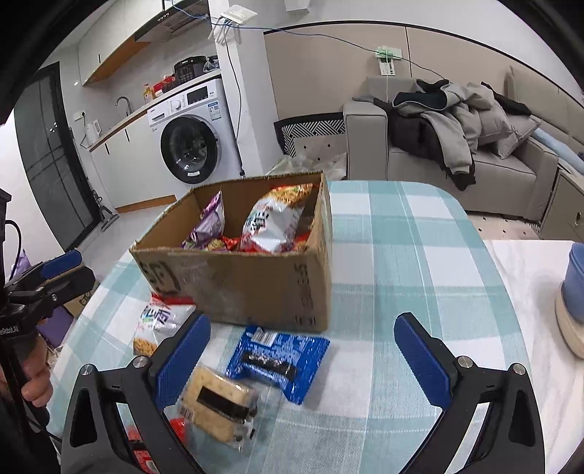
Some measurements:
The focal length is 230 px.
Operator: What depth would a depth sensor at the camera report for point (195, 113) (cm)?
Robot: 103.6cm
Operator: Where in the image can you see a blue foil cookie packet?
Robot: (277, 359)
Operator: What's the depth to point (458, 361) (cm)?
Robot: 6.2cm
